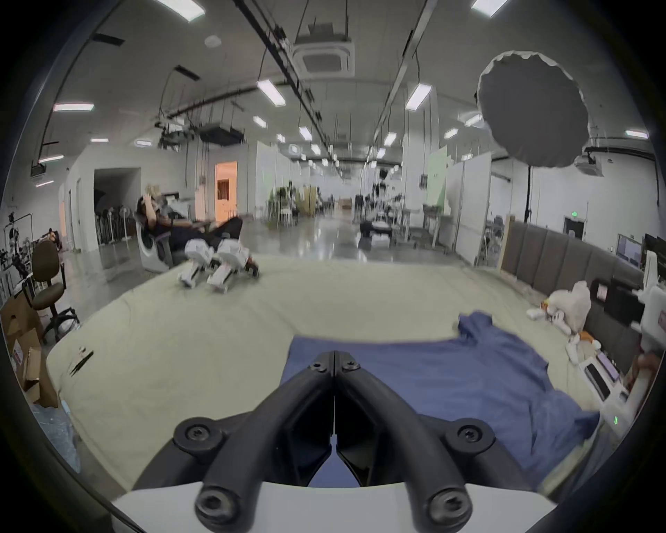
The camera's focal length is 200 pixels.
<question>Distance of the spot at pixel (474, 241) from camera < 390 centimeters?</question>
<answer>Yep.</answer>
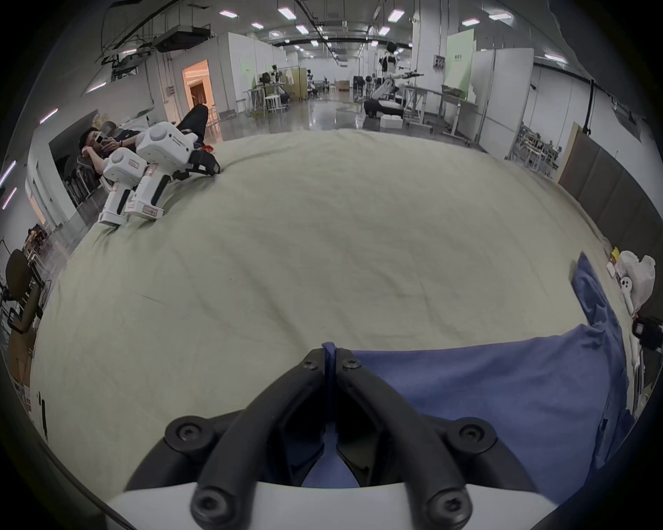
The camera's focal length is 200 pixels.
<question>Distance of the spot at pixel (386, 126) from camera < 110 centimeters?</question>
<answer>Nope.</answer>
